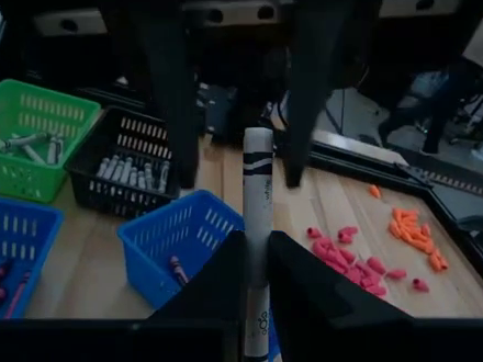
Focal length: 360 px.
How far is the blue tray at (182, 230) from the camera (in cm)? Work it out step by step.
Actual size ≈ 11.5 cm
Edge pixels: (128, 279), (214, 196)
Size in pixels = √((214 - 128)² + (279 - 196)²) = 120 px
Depth = focal length · actual size / size in pixels = 360 · 11.5 / 120 = 34.5 cm
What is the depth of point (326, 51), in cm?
11.0
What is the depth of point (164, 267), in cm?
33.7
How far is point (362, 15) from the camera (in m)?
0.124
